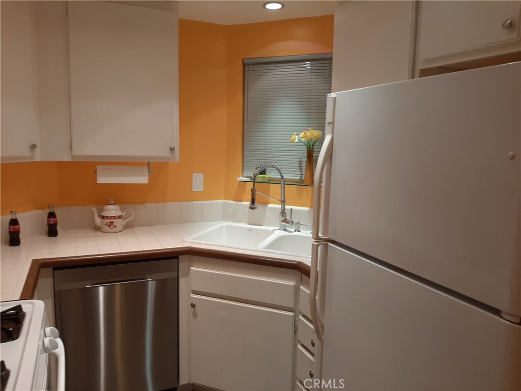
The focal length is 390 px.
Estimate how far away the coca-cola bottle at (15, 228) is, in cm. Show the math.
Endpoints: (13, 210), (14, 246)
Real size: about 19.7 cm
Size in the image = sqrt((14 - 13)^2 + (246 - 210)^2) = 36 px
Depth = focal length * real size / size in the image = 390 * 19.7 / 36 = 213.4 cm
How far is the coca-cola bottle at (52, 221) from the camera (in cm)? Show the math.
Endpoints: (51, 205), (53, 237)
Real size: about 19.7 cm
Size in the image = sqrt((53 - 51)^2 + (237 - 205)^2) = 32 px
Depth = focal length * real size / size in the image = 390 * 19.7 / 32 = 240.1 cm
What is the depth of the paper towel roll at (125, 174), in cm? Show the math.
Endpoints: (96, 174), (149, 175)
Real size: about 31.3 cm
Size in the image = sqrt((149 - 96)^2 + (175 - 174)^2) = 53 px
Depth = focal length * real size / size in the image = 390 * 31.3 / 53 = 230.3 cm
